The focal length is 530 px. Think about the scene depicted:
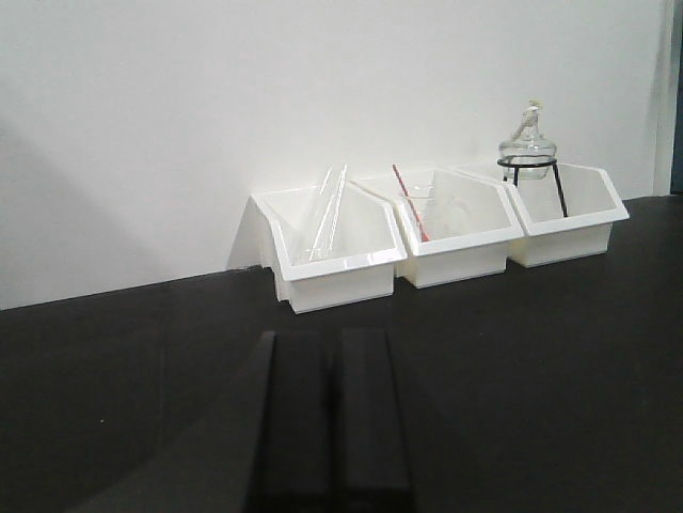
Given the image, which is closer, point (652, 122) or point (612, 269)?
point (612, 269)

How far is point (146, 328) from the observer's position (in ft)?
2.08

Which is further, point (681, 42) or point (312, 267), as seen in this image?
point (681, 42)

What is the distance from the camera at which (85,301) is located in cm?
73.2

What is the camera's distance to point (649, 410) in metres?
0.41

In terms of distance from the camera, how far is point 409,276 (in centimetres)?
68.9

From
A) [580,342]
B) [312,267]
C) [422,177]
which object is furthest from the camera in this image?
[422,177]

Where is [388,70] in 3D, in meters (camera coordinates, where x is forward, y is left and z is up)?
(0.805, -0.091, 0.248)

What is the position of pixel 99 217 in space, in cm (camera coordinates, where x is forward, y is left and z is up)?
(74.1, 32.1, 2.2)

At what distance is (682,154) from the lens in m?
0.97

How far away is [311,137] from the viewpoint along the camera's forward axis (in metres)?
0.80

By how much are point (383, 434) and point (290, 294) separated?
21.54 inches

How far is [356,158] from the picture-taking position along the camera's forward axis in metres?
0.83

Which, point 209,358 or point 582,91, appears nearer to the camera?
point 209,358

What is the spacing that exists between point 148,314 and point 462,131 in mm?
557

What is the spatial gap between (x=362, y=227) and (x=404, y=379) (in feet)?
2.05

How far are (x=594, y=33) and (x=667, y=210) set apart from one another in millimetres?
323

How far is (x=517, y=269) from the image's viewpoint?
70.3 centimetres

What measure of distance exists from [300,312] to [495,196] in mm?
298

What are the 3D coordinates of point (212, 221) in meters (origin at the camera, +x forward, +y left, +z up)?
(0.787, 0.174, 0.017)

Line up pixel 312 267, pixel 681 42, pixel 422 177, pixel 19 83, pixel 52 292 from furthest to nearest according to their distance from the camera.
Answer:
pixel 681 42, pixel 422 177, pixel 52 292, pixel 19 83, pixel 312 267

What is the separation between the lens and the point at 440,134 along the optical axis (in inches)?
33.68

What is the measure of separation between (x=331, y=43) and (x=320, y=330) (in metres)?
0.43
